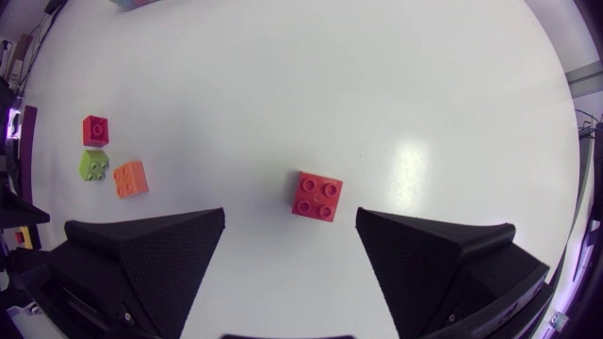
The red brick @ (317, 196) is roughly 0.03 metres across.
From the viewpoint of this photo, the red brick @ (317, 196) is 0.15 metres away.
